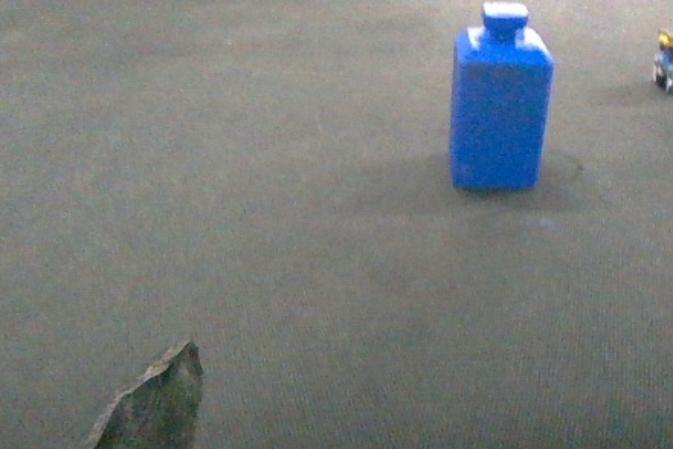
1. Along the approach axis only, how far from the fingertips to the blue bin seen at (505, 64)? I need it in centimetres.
22.0 centimetres
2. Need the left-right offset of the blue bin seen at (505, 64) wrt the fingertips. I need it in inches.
1.8 inches to the right
